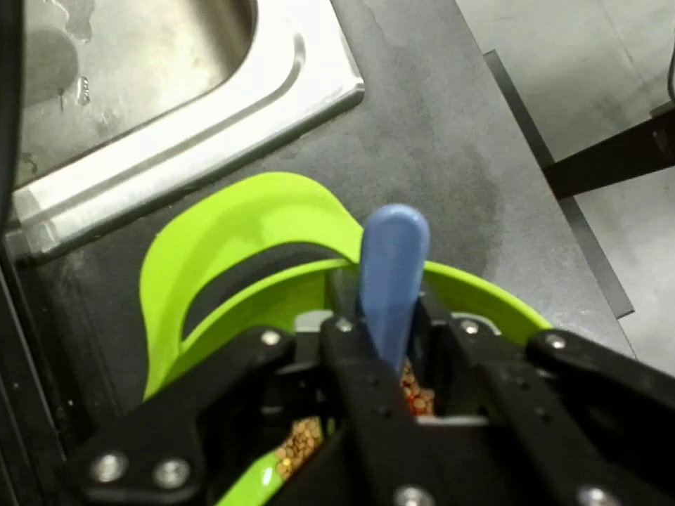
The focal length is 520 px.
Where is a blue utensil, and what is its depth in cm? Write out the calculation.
Position in the image: (395, 242)
Opposite edges: (360, 282), (419, 292)
Size in pixels = √((419 - 360)² + (292 - 282)²) = 60 px
Real size ≈ 1.7 cm
Distance from the camera = focal length × real size / size in pixels = 520 × 1.7 / 60 = 14.7 cm
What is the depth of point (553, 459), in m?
0.076
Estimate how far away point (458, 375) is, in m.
0.117
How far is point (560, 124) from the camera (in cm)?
114.2
